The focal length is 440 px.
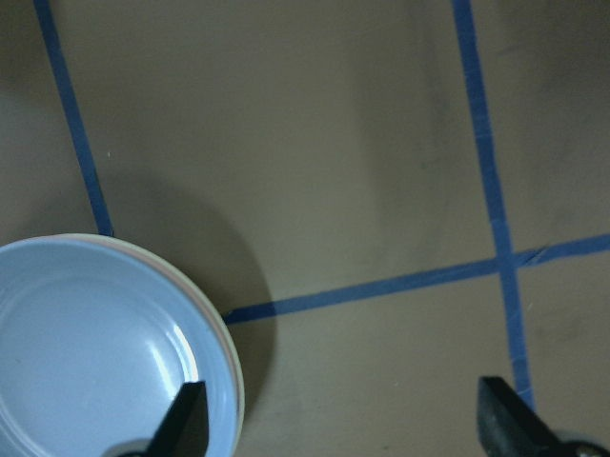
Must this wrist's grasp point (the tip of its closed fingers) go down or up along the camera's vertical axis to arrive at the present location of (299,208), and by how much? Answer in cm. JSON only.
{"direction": "up", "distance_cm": 7.0}

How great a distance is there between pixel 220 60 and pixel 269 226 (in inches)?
4.11

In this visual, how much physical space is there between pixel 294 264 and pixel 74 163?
0.16 metres

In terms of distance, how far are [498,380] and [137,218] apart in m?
0.23

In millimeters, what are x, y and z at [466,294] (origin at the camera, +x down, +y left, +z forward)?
(41, -98, 274)

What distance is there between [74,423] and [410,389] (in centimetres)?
23.3

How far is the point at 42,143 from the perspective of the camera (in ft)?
0.94

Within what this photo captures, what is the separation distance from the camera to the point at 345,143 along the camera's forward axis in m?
0.27

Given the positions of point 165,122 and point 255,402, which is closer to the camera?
point 165,122

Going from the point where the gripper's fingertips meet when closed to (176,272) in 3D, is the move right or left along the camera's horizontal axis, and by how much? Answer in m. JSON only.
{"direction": "left", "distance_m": 0.089}

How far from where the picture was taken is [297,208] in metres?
0.28

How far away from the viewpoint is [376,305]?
28.1cm

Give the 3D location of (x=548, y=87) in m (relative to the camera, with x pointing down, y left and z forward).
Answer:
(-0.080, -0.136, 0.249)

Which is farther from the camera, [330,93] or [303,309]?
[303,309]

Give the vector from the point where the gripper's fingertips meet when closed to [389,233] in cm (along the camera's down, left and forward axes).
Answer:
(-5.4, -3.9, 11.3)

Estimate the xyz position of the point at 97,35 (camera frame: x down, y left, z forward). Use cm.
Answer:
(-11.9, 12.9, 27.2)

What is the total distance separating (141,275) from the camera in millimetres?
273

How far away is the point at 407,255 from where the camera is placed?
0.899 feet

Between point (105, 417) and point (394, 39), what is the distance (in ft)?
1.02

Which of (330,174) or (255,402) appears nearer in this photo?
(330,174)

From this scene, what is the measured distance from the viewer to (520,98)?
252 millimetres

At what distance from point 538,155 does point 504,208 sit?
0.115ft

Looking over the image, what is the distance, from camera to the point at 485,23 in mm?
247

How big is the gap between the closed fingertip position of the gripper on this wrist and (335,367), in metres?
0.14

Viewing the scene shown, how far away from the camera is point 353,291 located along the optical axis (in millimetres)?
281
